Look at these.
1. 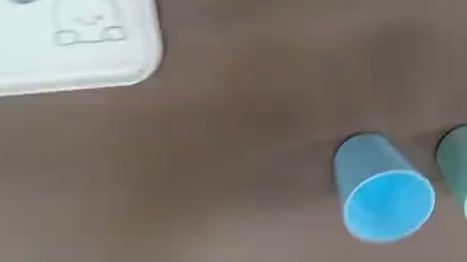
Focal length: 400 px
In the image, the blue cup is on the right.
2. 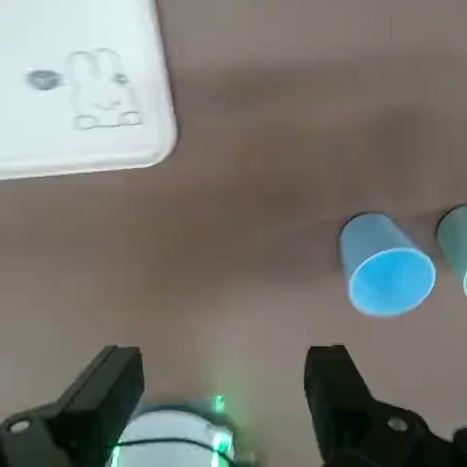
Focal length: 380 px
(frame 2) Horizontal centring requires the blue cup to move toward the left.
